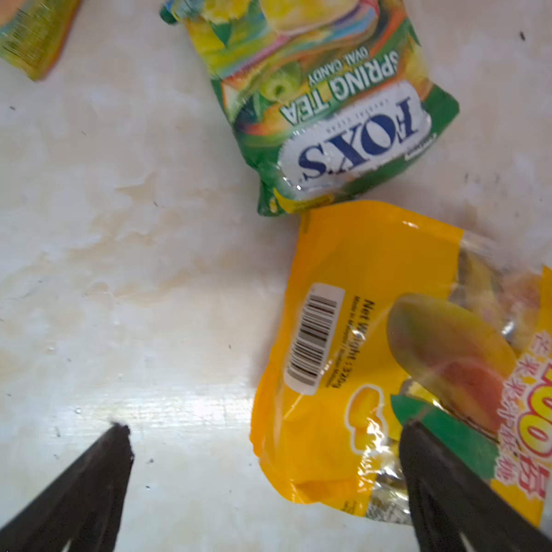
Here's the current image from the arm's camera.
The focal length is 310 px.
Operator: For alignment with the Spring Tea packet located at (23, 29), how should the TCP move sideways and vertically in the tool frame (cm)? Digits only. Count left and down as positive.
Robot: (13.6, -12.1)
Operator: I need the approach-axis distance from the fingertips to the Spring Tea packet located at (23, 29). (Unit: cm) Digits only.
Robot: 14.4
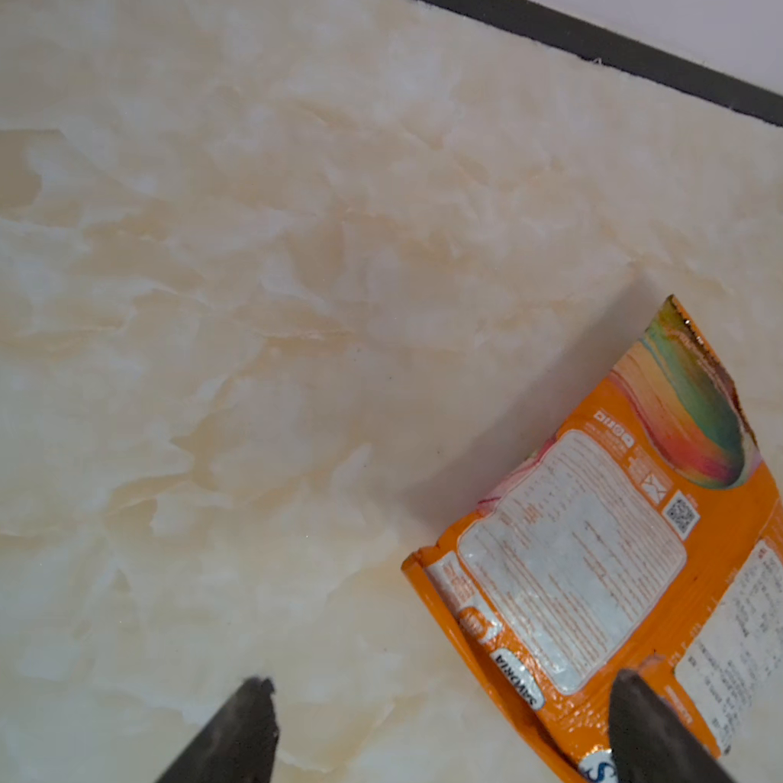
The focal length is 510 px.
Operator: I need the approach-axis distance from the fingertips to the orange packet. (Unit: cm) Digits only.
Robot: 7.1
